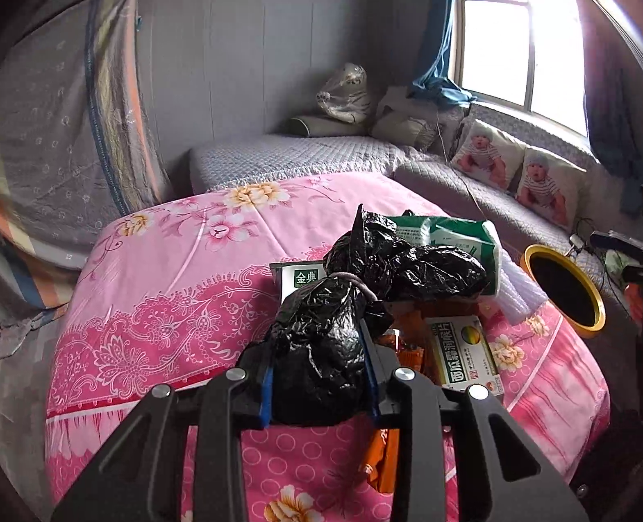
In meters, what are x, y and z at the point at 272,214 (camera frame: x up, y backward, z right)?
(0.081, -0.430, -0.085)

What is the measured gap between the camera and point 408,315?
0.227 m

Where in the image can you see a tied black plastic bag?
(321, 349)

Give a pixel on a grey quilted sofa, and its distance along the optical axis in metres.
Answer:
[288, 156], 1.161 metres

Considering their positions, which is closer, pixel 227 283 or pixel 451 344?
pixel 451 344

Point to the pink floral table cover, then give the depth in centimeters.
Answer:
(165, 291), 27.5 centimeters

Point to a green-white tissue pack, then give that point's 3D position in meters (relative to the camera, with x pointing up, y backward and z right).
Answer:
(452, 238), at (0.023, -0.234, 0.135)

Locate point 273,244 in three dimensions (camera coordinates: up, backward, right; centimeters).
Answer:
(2.4, -36.0, -6.9)

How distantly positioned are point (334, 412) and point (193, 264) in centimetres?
30.4

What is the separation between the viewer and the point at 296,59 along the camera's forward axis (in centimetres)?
147.3

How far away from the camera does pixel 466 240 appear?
226mm

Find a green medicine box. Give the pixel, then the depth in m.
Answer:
(464, 353), 0.197 m

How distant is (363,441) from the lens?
0.517 feet

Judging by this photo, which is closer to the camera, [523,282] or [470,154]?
[523,282]

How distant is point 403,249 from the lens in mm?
156

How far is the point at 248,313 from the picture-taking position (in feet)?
0.870

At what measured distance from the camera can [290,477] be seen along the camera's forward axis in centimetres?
13.4

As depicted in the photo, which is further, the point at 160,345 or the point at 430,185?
the point at 430,185

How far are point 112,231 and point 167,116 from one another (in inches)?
54.75

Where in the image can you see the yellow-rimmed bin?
[563,291]

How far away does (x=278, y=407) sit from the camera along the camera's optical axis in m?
0.081

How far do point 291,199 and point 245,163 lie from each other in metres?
0.736

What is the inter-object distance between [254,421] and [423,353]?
0.636ft
